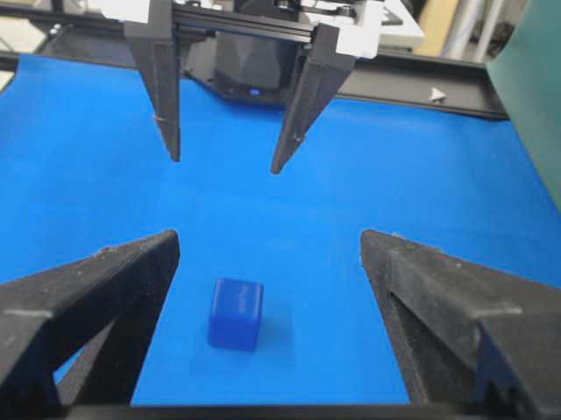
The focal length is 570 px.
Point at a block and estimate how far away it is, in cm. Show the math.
Pixel: (235, 314)
Opposite edges: (231, 349), (239, 280)
Apparent size = √((239 − 231)² + (349 − 280)²) = 69 px
Actual size ≈ 5.4 cm
Distance = focal length × actual size / apparent size = 570 × 5.4 / 69 = 44.6 cm
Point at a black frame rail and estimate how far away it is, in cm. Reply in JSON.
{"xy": [403, 86], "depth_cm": 82.4}
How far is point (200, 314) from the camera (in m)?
0.469
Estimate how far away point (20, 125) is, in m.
0.620
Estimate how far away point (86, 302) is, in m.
0.101
